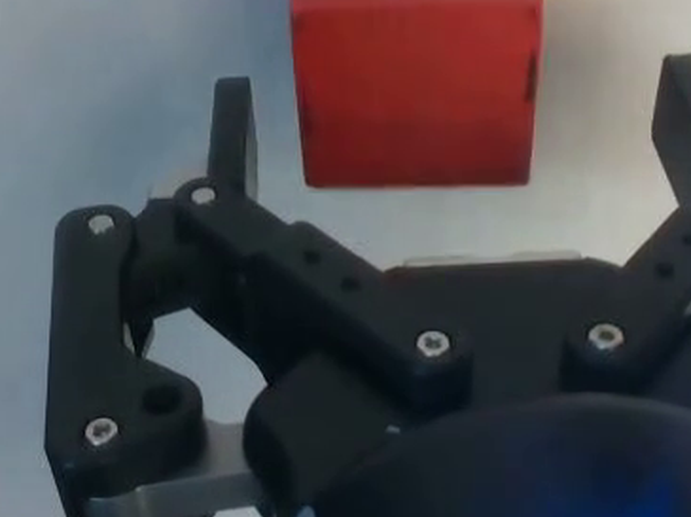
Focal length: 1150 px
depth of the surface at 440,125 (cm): 25
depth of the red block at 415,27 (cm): 23
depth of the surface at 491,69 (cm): 23
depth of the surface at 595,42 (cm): 29
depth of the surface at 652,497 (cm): 11
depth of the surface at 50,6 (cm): 28
